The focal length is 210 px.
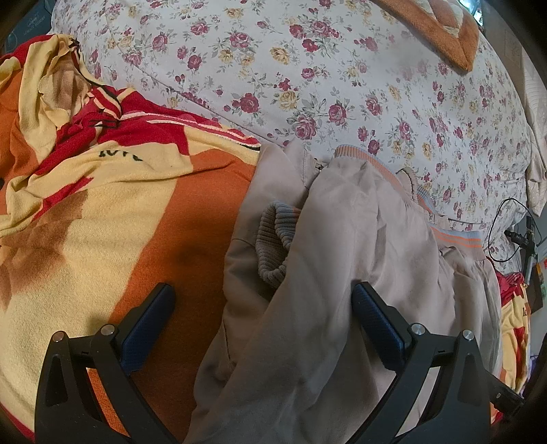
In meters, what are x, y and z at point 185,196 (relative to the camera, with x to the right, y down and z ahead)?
(-0.062, -0.021, 0.159)

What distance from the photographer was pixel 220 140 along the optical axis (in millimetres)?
212

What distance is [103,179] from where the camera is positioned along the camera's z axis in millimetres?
124

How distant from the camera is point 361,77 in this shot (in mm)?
216

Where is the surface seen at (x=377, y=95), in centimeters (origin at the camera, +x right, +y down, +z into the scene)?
(16.0, -18.0, 22.4)

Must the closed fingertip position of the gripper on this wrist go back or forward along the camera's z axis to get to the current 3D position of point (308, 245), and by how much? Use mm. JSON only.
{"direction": "back", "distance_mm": 39}

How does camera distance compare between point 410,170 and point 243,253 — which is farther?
point 410,170

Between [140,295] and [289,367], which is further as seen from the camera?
[140,295]

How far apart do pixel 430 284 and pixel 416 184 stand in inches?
7.23

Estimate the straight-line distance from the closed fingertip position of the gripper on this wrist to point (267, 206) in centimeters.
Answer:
4.6

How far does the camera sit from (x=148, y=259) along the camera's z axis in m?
0.114

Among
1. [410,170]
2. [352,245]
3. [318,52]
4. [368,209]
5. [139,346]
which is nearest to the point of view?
[139,346]

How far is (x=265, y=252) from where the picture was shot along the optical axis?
10.7 cm

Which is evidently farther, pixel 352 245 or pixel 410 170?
pixel 410 170

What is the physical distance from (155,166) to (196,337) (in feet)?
0.471

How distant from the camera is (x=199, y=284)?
11.7 centimetres

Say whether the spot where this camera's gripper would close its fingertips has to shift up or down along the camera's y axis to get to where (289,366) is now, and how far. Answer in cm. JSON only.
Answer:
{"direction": "down", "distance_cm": 2.1}

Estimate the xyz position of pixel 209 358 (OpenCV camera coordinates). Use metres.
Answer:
(-0.026, 0.066, 0.085)

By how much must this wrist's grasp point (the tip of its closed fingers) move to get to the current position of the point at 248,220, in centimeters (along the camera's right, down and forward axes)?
(-0.9, -3.6, 0.1)

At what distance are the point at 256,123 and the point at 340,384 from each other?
10.48 inches

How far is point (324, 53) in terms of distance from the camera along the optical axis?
205 mm

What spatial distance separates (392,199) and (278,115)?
0.167 meters

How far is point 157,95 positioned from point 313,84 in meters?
0.206

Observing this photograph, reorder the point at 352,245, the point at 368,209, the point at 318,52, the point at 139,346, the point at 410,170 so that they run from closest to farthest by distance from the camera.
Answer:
the point at 139,346 < the point at 352,245 < the point at 368,209 < the point at 318,52 < the point at 410,170

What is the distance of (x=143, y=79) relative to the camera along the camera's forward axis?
20.5 cm

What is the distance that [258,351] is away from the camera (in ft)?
0.232

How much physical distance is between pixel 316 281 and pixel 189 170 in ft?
0.469
